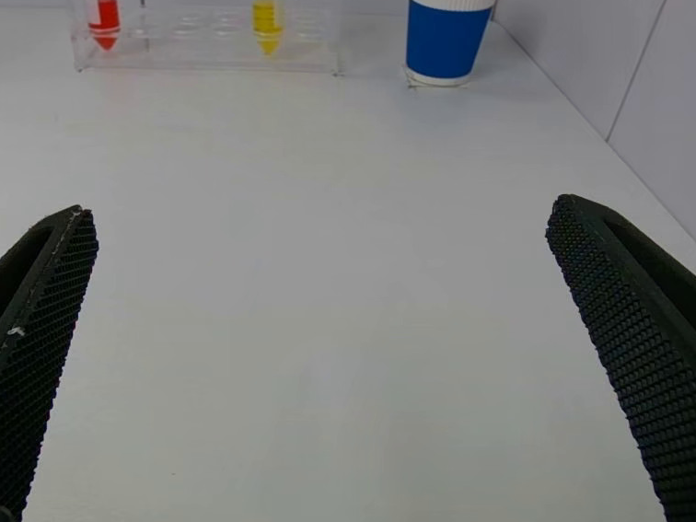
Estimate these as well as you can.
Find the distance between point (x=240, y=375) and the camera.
269 millimetres.

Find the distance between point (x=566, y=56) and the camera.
545 millimetres.

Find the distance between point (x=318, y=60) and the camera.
537 millimetres.

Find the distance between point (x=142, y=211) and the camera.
356 millimetres.

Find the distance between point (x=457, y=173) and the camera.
425 millimetres.

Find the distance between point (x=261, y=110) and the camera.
473 millimetres.

